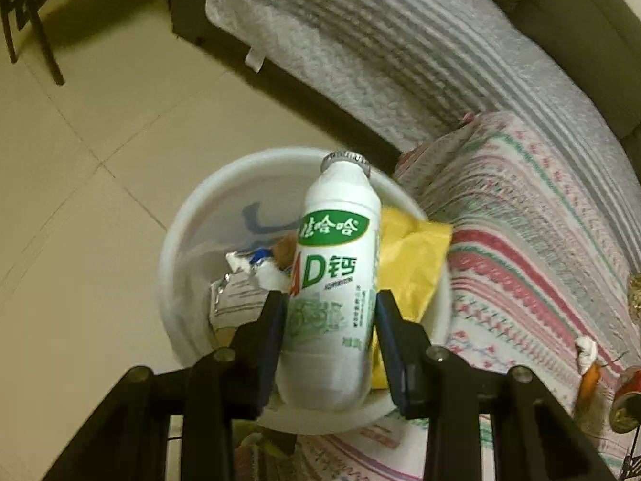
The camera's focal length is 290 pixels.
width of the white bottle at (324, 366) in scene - 3.3 cm
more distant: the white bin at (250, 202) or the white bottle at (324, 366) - the white bin
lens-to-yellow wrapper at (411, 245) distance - 18.9 cm
